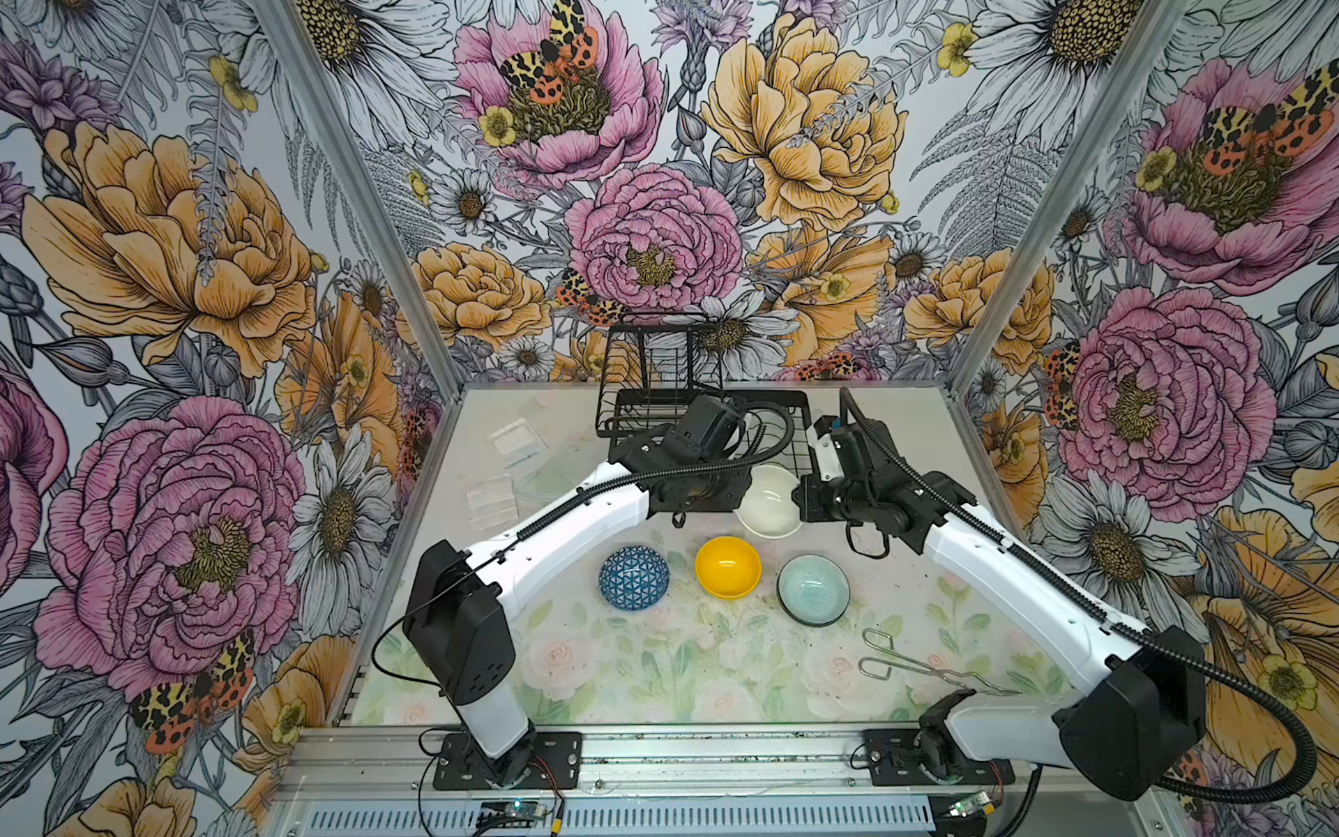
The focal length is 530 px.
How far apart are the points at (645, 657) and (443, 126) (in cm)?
91.1
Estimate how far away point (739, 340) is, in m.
1.189
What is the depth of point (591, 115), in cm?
84.5
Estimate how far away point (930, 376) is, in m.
1.280
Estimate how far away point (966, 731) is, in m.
0.625
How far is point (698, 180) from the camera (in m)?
0.921
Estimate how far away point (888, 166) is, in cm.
90.6
